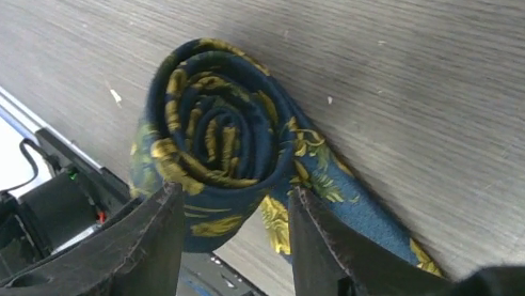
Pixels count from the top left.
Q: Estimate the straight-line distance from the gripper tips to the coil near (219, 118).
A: The gap is 2.0 inches.
